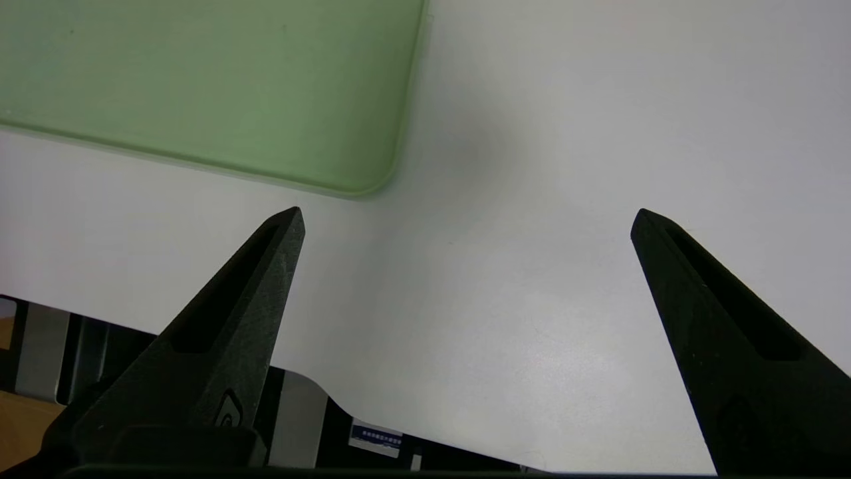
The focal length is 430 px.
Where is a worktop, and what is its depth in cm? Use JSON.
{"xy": [504, 320], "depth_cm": 31.4}
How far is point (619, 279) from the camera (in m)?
0.302
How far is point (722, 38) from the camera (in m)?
0.288
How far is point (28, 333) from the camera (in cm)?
47.9
